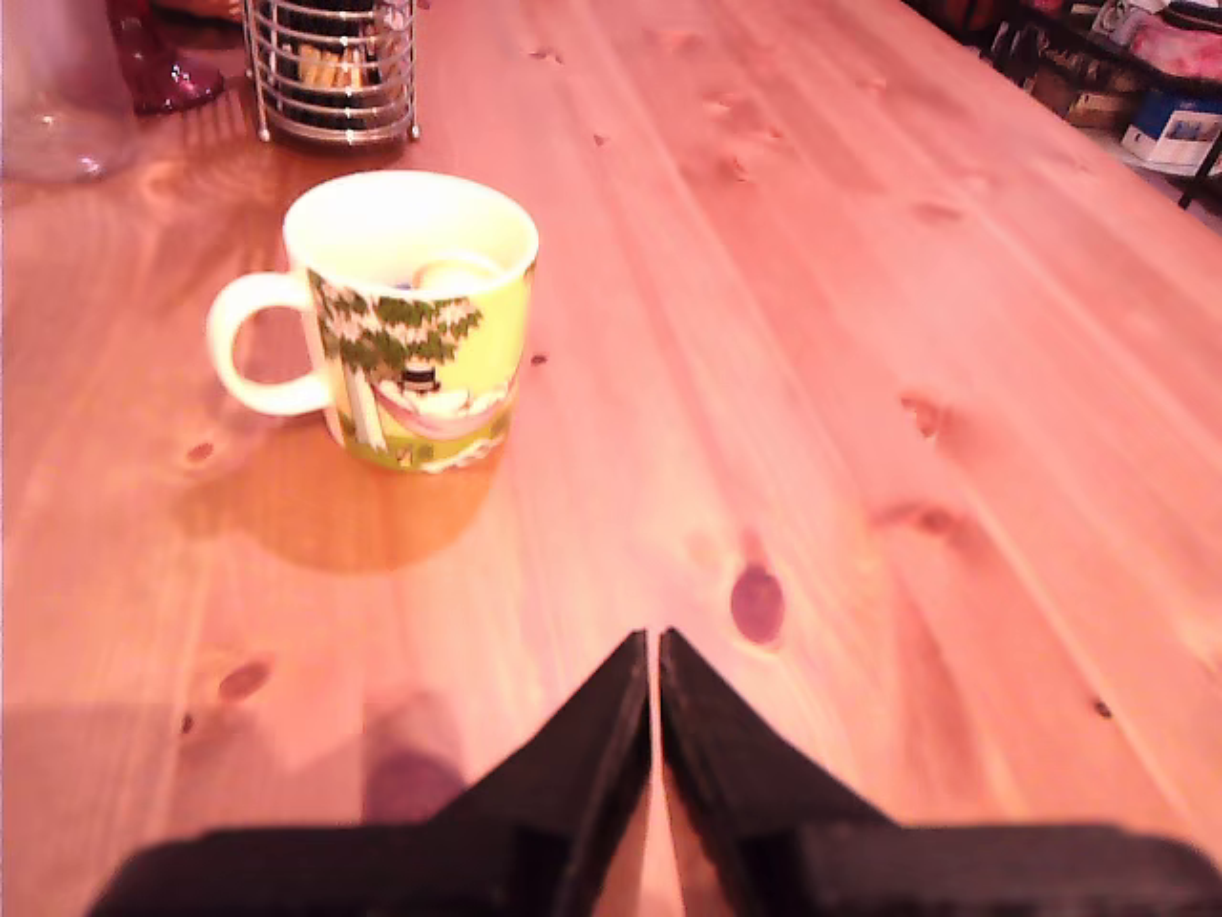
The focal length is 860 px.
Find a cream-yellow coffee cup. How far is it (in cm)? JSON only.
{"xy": [409, 276], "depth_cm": 33.3}
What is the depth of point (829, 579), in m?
0.31
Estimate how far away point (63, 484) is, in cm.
28.9
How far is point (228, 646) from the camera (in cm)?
25.4
